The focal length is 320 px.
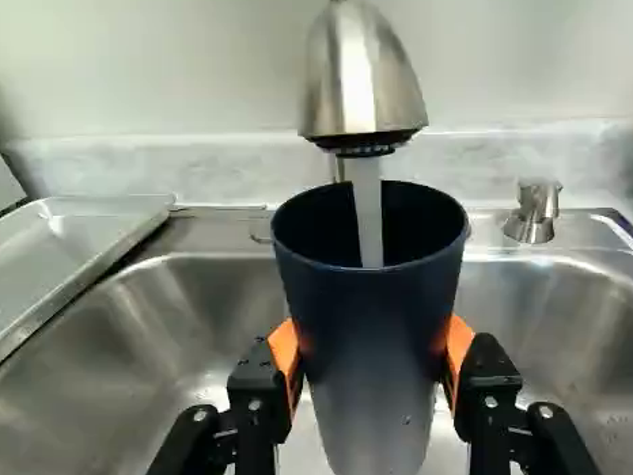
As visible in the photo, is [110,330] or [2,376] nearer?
[2,376]

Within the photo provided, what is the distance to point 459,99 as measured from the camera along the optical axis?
38.7 centimetres

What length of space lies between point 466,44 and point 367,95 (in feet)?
1.071

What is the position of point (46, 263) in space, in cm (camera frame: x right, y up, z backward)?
(-31.9, -3.4, -44.0)

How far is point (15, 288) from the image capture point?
1.314ft

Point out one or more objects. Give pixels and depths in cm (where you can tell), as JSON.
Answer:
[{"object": "faucet", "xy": [360, 68], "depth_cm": 12.3}, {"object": "metal tray", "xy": [38, 272], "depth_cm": 42.6}, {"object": "sink", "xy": [602, 375], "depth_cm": 27.4}, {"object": "upright dark blue cup", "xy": [370, 334]}, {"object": "soap dispenser", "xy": [534, 211], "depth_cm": 30.9}]

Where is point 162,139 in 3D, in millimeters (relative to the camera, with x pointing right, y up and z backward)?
(-203, 130, -488)

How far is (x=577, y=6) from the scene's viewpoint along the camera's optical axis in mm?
313

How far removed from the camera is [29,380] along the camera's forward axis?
1.012ft

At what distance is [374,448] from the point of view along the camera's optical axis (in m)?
0.131

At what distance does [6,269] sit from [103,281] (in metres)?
0.162

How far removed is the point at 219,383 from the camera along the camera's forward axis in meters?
0.451

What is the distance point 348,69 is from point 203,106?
1.298 feet

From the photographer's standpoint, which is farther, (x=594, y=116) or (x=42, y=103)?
(x=42, y=103)

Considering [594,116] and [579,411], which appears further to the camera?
[594,116]

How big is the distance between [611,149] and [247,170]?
0.459 metres

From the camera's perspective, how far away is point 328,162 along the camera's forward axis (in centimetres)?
44.1

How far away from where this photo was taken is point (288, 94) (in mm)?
435
